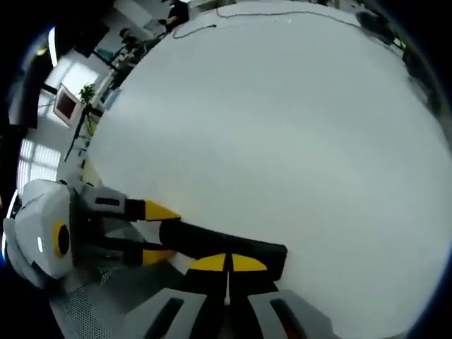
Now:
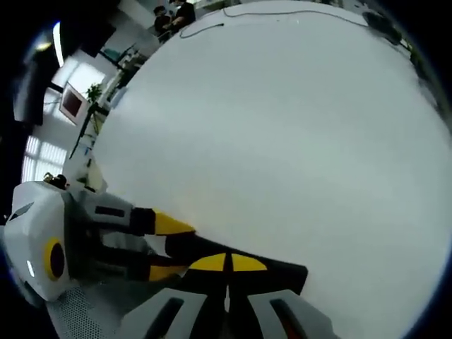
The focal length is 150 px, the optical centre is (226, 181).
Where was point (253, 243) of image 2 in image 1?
[236, 227]
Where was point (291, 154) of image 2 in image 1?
[270, 144]
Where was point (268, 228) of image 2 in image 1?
[249, 213]
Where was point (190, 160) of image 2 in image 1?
[179, 154]
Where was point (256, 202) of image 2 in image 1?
[238, 189]
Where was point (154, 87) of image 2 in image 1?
[146, 87]
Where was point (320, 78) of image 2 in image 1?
[302, 73]
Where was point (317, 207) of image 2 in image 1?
[296, 192]
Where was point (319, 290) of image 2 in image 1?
[304, 275]
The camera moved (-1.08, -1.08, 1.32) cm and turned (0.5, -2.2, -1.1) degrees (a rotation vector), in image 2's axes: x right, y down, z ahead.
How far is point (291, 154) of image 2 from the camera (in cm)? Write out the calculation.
Same point in image 1: (270, 144)
Lens distortion: too large to triangulate
Estimated depth: about 13.7 cm
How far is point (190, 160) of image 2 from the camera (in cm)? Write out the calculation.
Same point in image 1: (179, 154)
Lens distortion: small
With the camera's turn undone = (179, 154) rotated by (-0.5, 2.2, 1.1) degrees = (186, 155)
Disparity in y = 155 - 160 = -5 px, too small to triangulate
Estimated depth: about 18.9 cm
